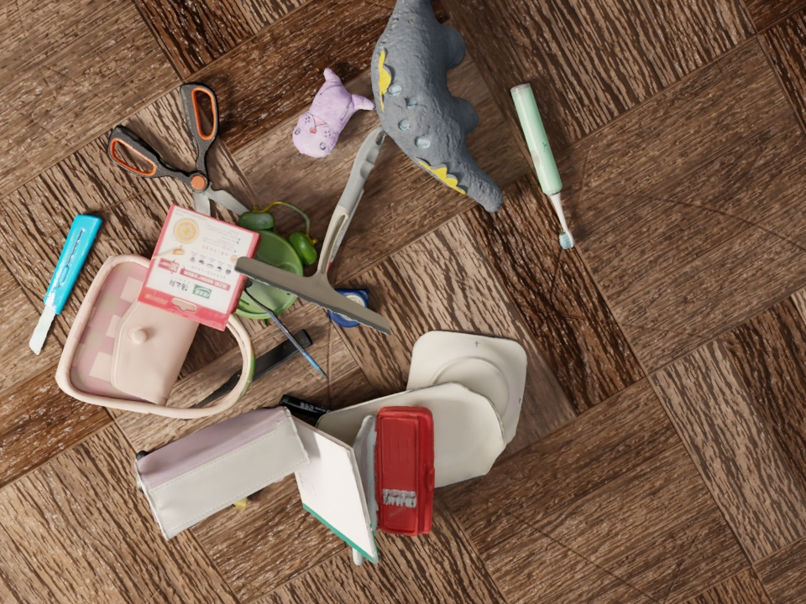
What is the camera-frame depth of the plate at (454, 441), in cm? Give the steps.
Edge pixels: (332, 436), (486, 399)
Physical size across the view ≈ 21.4 cm
Size in pixels = √((486 − 332)² + (436 − 399)²) = 158 px
Focal length ≈ 770 px
Distance from the camera = focal length × physical size / size in pixels = 770 × 21.4 / 158 = 104.3 cm
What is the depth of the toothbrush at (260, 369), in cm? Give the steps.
Edge pixels: (195, 407), (309, 335)
Physical size across the view ≈ 18.5 cm
Size in pixels = √((309 − 195)² + (407 − 335)²) = 135 px
Distance from the camera = focal length × physical size / size in pixels = 770 × 18.5 / 135 = 105.5 cm
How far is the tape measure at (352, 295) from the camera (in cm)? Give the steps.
Edge pixels: (330, 319), (367, 291)
Physical size across the view ≈ 6.3 cm
Size in pixels = √((367 − 330)² + (319 − 291)²) = 46 px
Distance from the camera = focal length × physical size / size in pixels = 770 × 6.3 / 46 = 105.5 cm
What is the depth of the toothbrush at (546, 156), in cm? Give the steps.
Edge pixels: (519, 85), (571, 247)
Physical size across the view ≈ 22.4 cm
Size in pixels = √((571 − 519)² + (247 − 85)²) = 170 px
Distance from the camera = focal length × physical size / size in pixels = 770 × 22.4 / 170 = 101.5 cm
